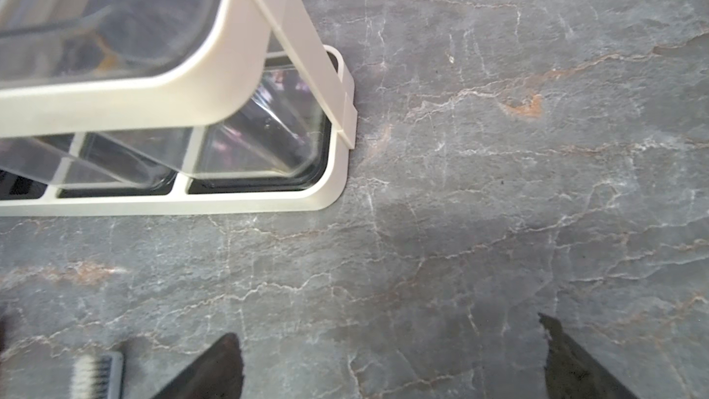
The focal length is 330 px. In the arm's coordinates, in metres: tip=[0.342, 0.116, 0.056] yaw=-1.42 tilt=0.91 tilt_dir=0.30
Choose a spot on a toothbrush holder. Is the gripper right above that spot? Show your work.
Toothbrush holder: at (71, 106)
Where the gripper would land: (412, 348)
Error right in the image ≈ -0.073 m
Error up in the image ≈ 0.053 m
Image right, in the arm's axes = (cos(yaw), sin(yaw)) = (cos(-1.42), sin(-1.42)) = (0.150, -0.989)
Image up, in the arm's axes = (-sin(yaw), cos(yaw)) = (0.989, 0.150)
Move = error right * image right + error up * image up = -0.073 * (0.150, -0.989) + 0.053 * (0.989, 0.150) = (0.041, 0.080) m
Goal = tip + move = (0.342, 0.116) + (0.041, 0.080) = (0.383, 0.196) m
Length of the move = sqrt(0.041^2 + 0.080^2) = 0.090 m
Lined up (within 0.02 m)? 0.090 >= 0.02, so no
